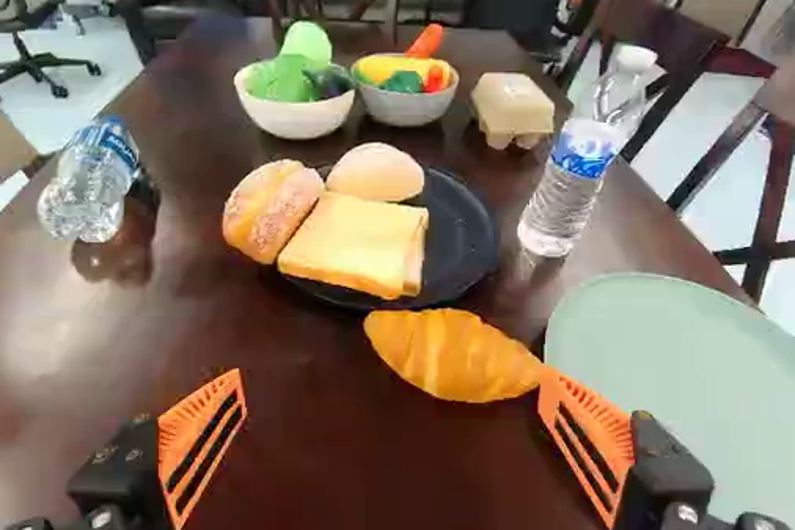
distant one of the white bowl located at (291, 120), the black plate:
the white bowl
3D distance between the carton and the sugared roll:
0.38 meters
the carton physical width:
0.11 meters
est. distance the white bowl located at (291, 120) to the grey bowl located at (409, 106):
0.17 meters
